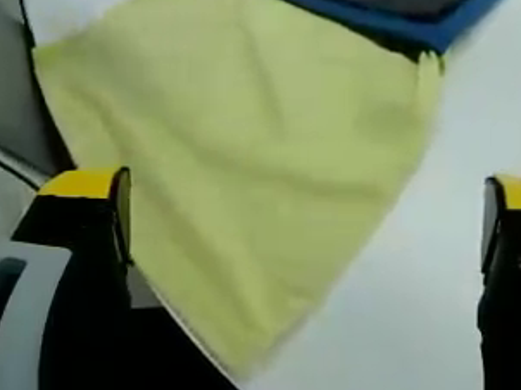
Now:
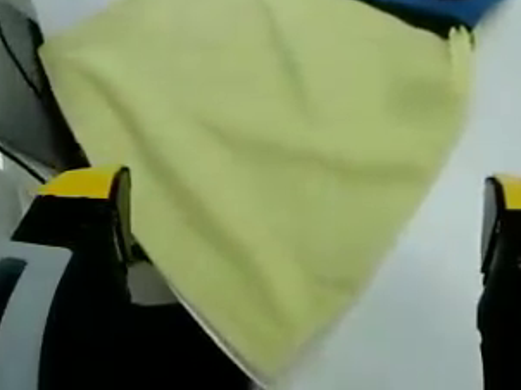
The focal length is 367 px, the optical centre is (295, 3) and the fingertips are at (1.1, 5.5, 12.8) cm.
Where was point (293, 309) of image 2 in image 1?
[262, 315]
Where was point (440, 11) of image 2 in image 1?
[412, 35]
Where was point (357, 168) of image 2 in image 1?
[324, 186]
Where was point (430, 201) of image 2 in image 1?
[390, 219]
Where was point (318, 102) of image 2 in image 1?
[290, 122]
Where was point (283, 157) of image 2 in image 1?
[256, 174]
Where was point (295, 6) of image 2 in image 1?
[275, 26]
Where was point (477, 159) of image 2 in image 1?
[441, 180]
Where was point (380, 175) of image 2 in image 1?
[345, 193]
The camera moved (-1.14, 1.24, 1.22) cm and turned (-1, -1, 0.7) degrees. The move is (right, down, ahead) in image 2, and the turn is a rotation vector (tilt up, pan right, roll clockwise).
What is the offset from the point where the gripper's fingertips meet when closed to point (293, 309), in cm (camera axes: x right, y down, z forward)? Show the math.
Match in image 1: (262, 315)
Lens distortion: too large to triangulate
Depth by eye ≈ 11.4 cm
Right of the camera ≈ -0.1 cm
Down from the camera ≈ 12.9 cm
Offset = (right, down, depth) − fingertips = (-0.1, 12.9, 11.4) − (1.1, 5.5, 12.8) = (-1.2, 7.4, -1.4) cm
Between the fingers? no
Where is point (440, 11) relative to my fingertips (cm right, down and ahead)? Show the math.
Match in image 1: (412, 35)
Lens distortion: too large to triangulate
Depth by eye ≈ 24.3 cm
Right of the camera ≈ 10.2 cm
Down from the camera ≈ 0.6 cm
Offset = (right, down, depth) − fingertips = (10.2, 0.6, 24.3) − (1.1, 5.5, 12.8) = (9.1, -4.9, 11.5) cm
Between the fingers? no
